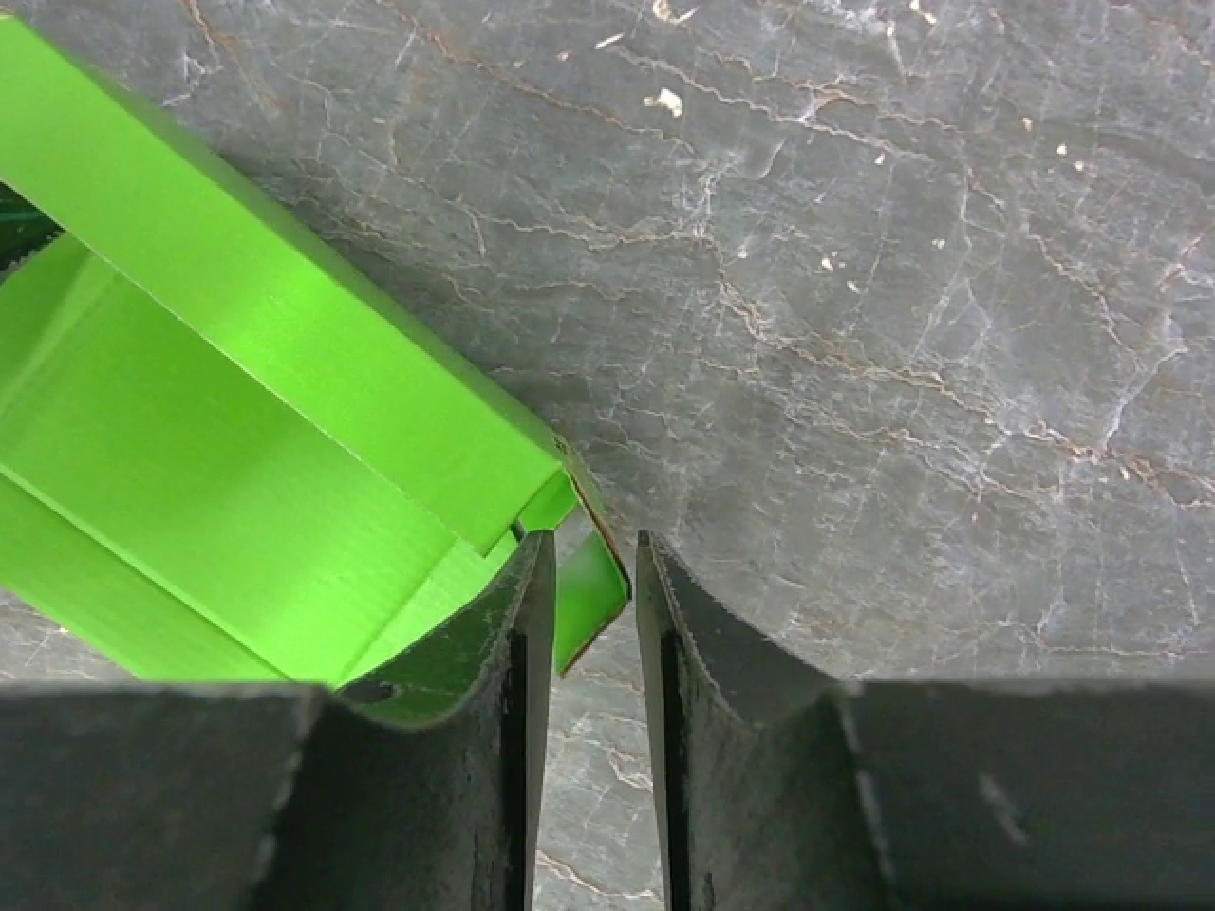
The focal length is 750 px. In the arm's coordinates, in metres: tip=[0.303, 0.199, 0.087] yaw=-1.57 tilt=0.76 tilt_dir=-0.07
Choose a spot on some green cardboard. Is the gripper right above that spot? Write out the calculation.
Green cardboard: pixel (259, 479)
Going straight down, the gripper lands at: (576, 487)
Gap right in the image ≈ -0.087 m
Gap up in the image ≈ 0.006 m
Image right, in the arm's axes = (cos(yaw), sin(yaw)) = (cos(-1.57), sin(-1.57)) = (0.001, -1.000)
Image up, in the arm's axes = (-sin(yaw), cos(yaw)) = (1.000, 0.001)
Move = gap right * image right + gap up * image up = -0.087 * (0.001, -1.000) + 0.006 * (1.000, 0.001) = (0.006, 0.087) m
Goal = tip + move = (0.303, 0.199) + (0.006, 0.087) = (0.309, 0.286) m
Distance to move = sqrt(0.006^2 + 0.087^2) = 0.087 m
Lined up (within 0.02 m)? 0.087 >= 0.02, so no
